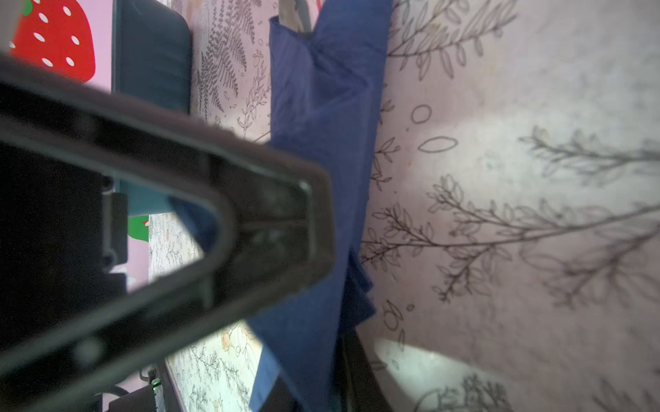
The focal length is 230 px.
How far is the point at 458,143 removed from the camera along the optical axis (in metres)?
0.07

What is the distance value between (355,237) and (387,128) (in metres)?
0.04

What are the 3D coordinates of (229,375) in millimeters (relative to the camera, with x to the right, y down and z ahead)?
(-79, 134, 190)

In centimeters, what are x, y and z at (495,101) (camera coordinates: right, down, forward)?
(4.5, -2.5, 6.1)

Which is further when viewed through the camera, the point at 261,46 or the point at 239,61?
the point at 239,61

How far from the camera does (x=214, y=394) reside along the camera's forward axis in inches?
8.46

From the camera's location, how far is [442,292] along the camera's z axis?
0.07 m

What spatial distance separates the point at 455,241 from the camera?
0.07 meters

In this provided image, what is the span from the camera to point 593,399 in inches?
1.92

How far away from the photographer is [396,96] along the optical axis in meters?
0.08

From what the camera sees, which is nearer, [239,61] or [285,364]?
[285,364]

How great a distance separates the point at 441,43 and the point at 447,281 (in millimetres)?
68

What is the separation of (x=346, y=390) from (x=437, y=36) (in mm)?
108

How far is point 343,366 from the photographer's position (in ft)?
0.25

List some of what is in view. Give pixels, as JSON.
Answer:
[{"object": "navy sheet", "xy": [321, 107]}]

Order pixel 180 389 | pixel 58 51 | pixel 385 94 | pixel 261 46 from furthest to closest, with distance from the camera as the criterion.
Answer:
1. pixel 58 51
2. pixel 180 389
3. pixel 261 46
4. pixel 385 94

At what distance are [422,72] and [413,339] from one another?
0.08 meters

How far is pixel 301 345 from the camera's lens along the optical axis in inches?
2.77
